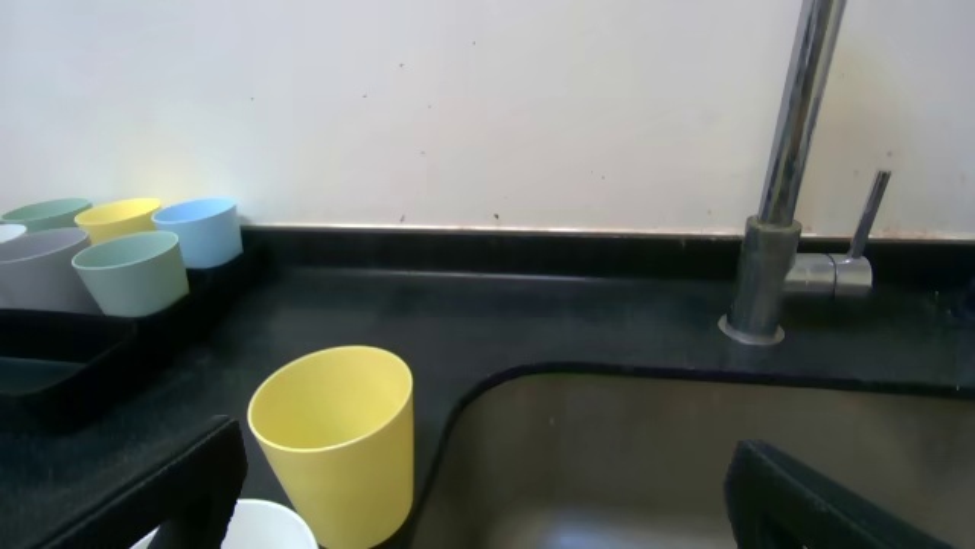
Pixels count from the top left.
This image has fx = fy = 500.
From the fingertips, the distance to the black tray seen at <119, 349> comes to 15.5 inches.
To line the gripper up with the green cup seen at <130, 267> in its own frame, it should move 11.5 inches to the left and 4.3 inches down.
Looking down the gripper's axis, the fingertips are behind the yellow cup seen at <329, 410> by 5.3 inches.
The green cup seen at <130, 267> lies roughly 16.5 inches from the fingertips.
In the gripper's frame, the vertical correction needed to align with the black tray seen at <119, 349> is 6.0 inches down.
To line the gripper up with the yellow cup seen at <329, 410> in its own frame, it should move 3.5 inches to the left and 4.8 inches down.
